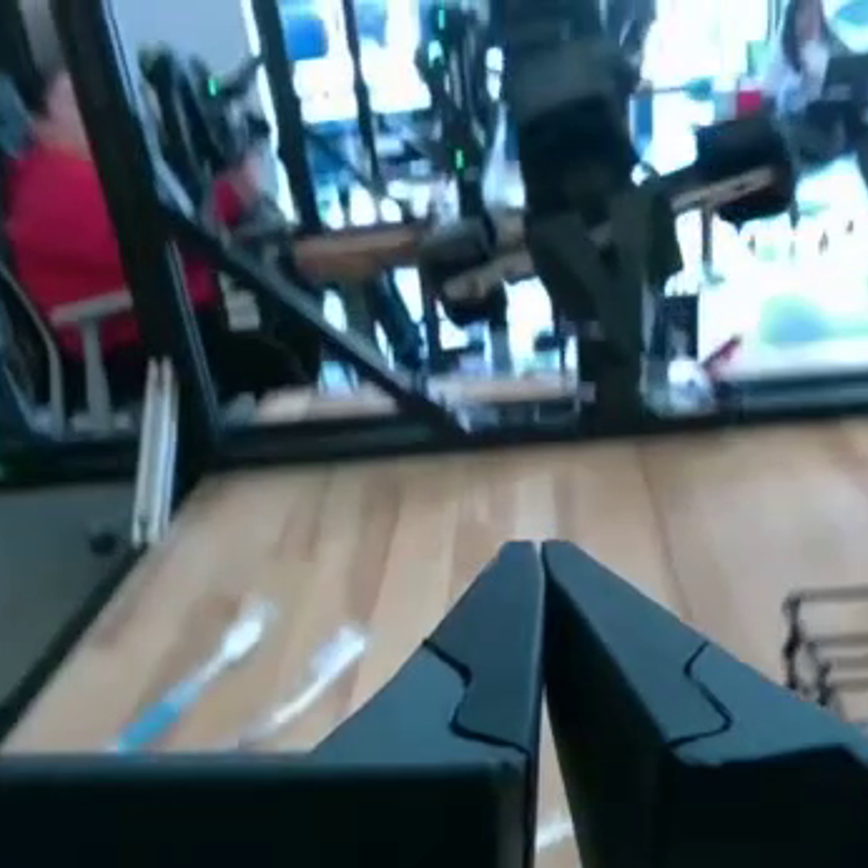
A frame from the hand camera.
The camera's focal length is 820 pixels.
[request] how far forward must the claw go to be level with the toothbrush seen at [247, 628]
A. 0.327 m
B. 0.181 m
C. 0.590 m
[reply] A. 0.327 m
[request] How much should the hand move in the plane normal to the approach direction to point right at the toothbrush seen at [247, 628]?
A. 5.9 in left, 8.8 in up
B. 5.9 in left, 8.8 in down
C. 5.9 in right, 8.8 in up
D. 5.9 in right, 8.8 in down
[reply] B. 5.9 in left, 8.8 in down
